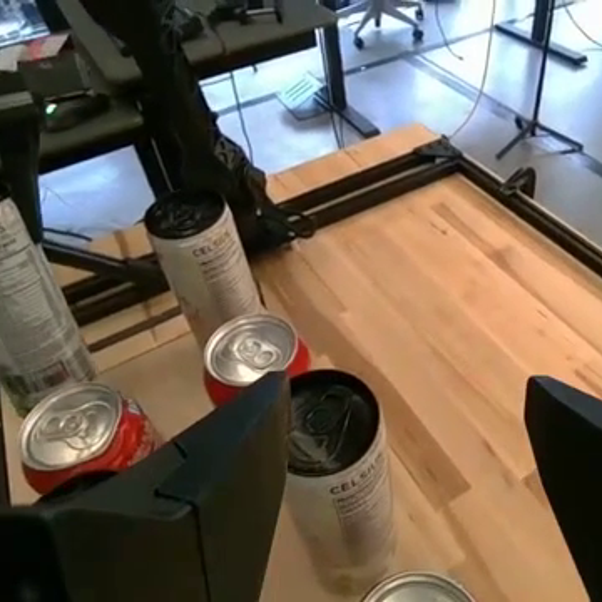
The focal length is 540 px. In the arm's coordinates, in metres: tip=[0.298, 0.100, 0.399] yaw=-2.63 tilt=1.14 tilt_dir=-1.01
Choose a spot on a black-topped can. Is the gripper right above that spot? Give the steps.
Black-topped can: at (326, 437)
Going straight down, the gripper lands: below the image
Gap right in the image ≈ -0.043 m
Gap up in the image ≈ 0.060 m
Image right, in the arm's axes = (cos(yaw), sin(yaw)) = (cos(-2.63), sin(-2.63)) = (-0.872, -0.490)
Image up, in the arm's axes = (-sin(yaw), cos(yaw)) = (0.490, -0.872)
Move = gap right * image right + gap up * image up = -0.043 * (-0.872, -0.490) + 0.060 * (0.490, -0.872) = (0.067, -0.031) m
Goal = tip + move = (0.298, 0.100) + (0.067, -0.031) = (0.365, 0.069) m
Length of the move = sqrt(0.067^2 + (-0.031)^2) = 0.074 m
Lined up (within 0.02 m)? 0.074 >= 0.02, so no
